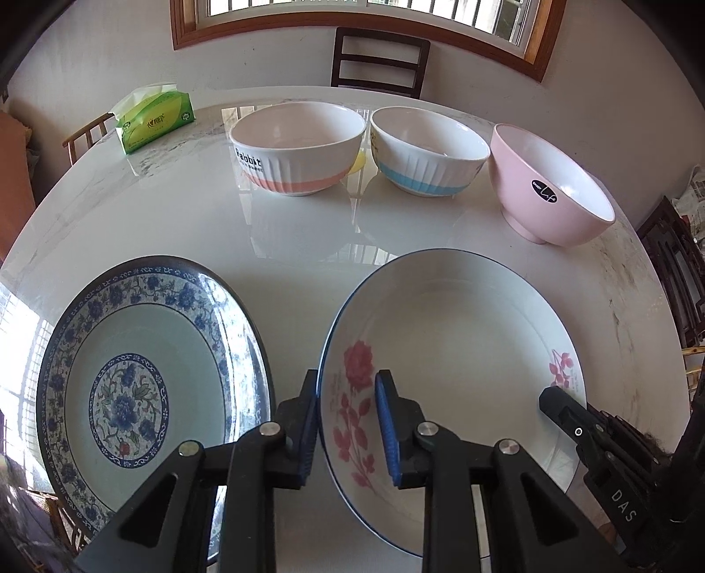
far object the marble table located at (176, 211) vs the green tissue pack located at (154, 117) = green tissue pack
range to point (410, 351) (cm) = 15
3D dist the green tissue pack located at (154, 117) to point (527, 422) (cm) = 56
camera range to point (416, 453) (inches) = 3
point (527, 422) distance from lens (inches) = 5
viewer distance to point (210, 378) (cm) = 13
